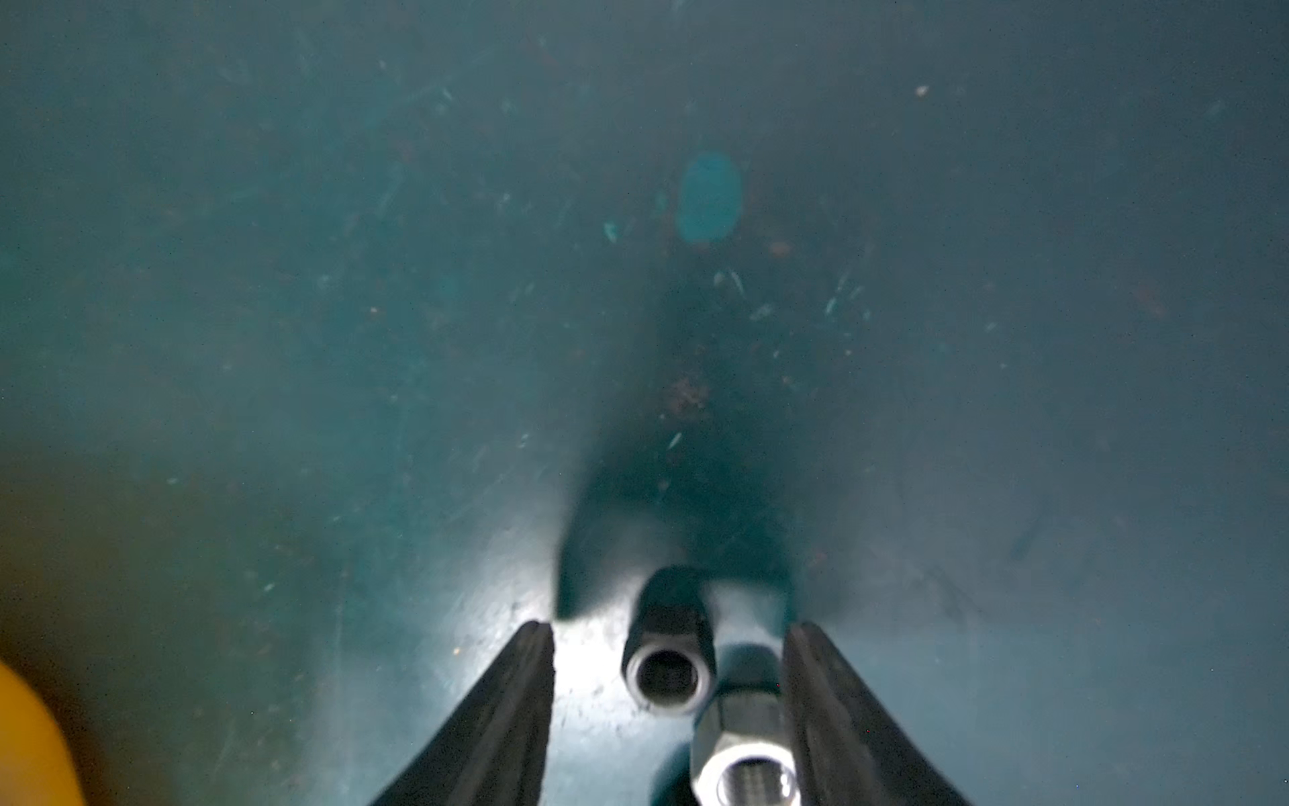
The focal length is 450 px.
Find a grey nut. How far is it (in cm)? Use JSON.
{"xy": [669, 656], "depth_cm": 9.7}
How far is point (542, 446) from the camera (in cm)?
9.9
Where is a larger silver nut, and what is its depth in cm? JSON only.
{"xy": [740, 751], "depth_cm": 9.3}
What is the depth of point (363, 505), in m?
0.104
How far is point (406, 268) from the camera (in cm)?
9.5
